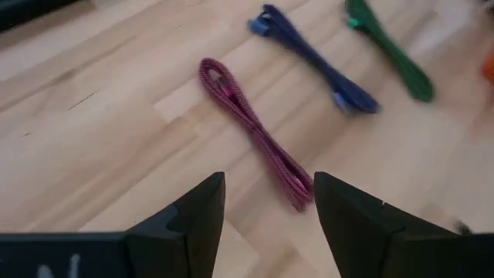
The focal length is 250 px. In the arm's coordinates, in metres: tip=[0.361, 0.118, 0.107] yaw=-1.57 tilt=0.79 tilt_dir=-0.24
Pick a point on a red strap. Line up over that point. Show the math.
Red strap: at (217, 78)
Spot straight below the gripper: (230, 216)
Offset right in the image ≈ -0.019 m
Offset up in the image ≈ 0.128 m
Image right, in the arm's axes = (cos(yaw), sin(yaw)) = (cos(-1.57), sin(-1.57)) = (0.001, -1.000)
Image up, in the arm's axes = (-sin(yaw), cos(yaw)) = (1.000, 0.001)
Move = offset right × image right + offset up × image up = -0.019 × (0.001, -1.000) + 0.128 × (1.000, 0.001) = (0.128, 0.019) m
New position = tip + move = (0.361, 0.118) + (0.128, 0.019) = (0.489, 0.137) m
Distance to move = √(0.128² + 0.019²) = 0.129 m
Lined up to begin with (within 0.02 m)? 0.129 ≥ 0.02, so no
